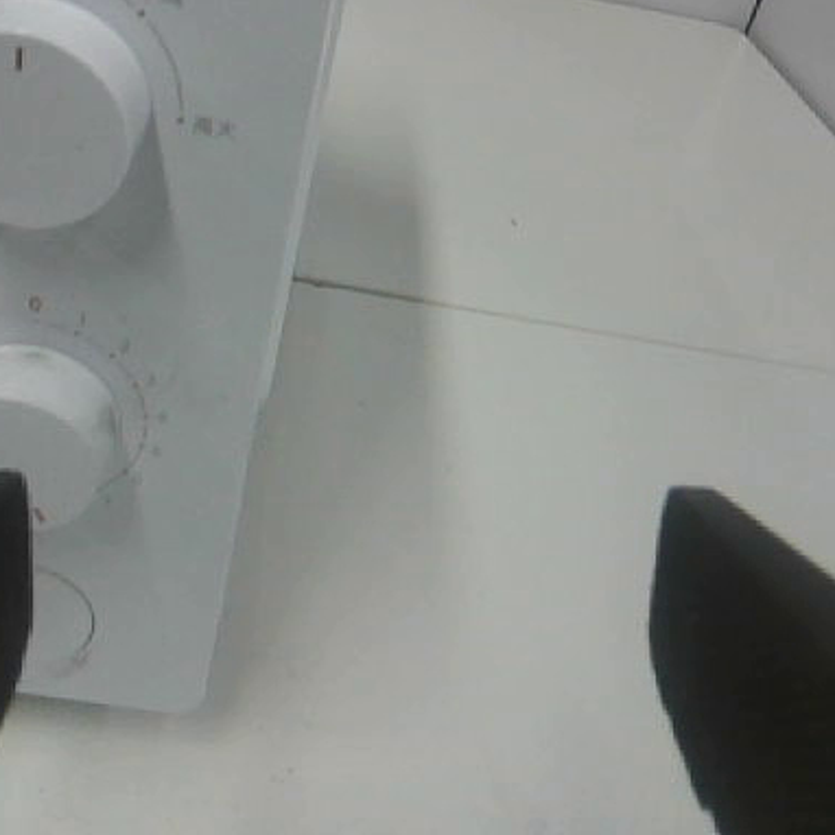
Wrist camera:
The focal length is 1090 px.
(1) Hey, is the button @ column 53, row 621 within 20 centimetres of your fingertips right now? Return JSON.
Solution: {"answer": true}
